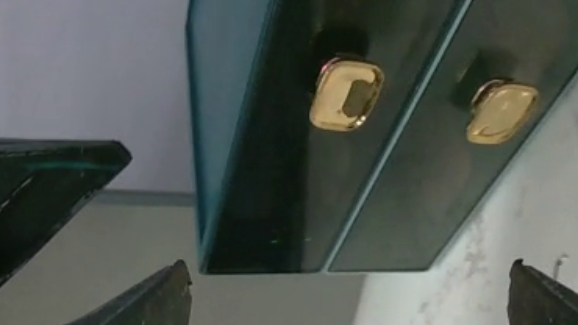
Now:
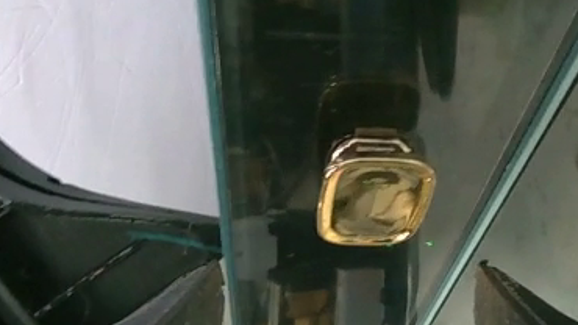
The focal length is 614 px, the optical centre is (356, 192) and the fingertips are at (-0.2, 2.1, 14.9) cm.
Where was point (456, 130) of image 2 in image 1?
[388, 63]
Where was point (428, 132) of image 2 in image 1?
[376, 58]
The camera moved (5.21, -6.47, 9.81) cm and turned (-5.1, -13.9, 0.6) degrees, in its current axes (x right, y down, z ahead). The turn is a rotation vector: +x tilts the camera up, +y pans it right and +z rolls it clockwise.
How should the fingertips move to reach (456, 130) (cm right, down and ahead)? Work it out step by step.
In image 1: (388, 63)
Lens distortion: small
Without the rotation = (388, 63) rotated by (5.1, 13.9, -0.6) degrees = (543, -4)
Shift in y = -4 - 130 = -134 px
Pixels from centre = -4 - 192 = -196 px
Depth = (focal length * move down - pixels from centre * move ahead) / shift = (614 * (-6.47) - (-196) * 9.81) / (-134) = (-3972.58 - (-1922.76)) / (-134) = -2049.82 / (-134) = 15.3 cm
Right of the camera = (x - centre x) * depth / focal length = (456 - 356) * 15.3 / 614 = 2.5 cm
Down from the camera = (y - centre y) * depth / focal length = (130 - 192) * 15.3 / 614 = -1.5 cm
From the fingertips = (right, down, depth) - fingertips = (2.5, -1.5, 15.3) - (-0.2, 2.1, 14.9) = (2.7, -3.6, 0.4) cm
Between the fingers? no
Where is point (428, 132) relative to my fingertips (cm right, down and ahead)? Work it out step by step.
In image 1: (376, 58)
Lens distortion: small
Without the rotation = (376, 58) rotated by (5.1, 13.9, -0.6) degrees = (530, -8)
Shift in y = -8 - 132 = -140 px
Pixels from centre = -8 - 192 = -200 px
Depth = (focal length * move down - pixels from centre * move ahead) / shift = (614 * (-6.47) - (-200) * 9.81) / (-140) = (-3972.58 - (-1962)) / (-140) = -2010.58 / (-140) = 14.4 cm
Right of the camera = (x - centre x) * depth / focal length = (428 - 356) * 14.4 / 614 = 1.7 cm
Down from the camera = (y - centre y) * depth / focal length = (132 - 192) * 14.4 / 614 = -1.4 cm
From the fingertips = (right, down, depth) - fingertips = (1.7, -1.4, 14.4) - (-0.2, 2.1, 14.9) = (1.9, -3.5, -0.5) cm
Between the fingers? no
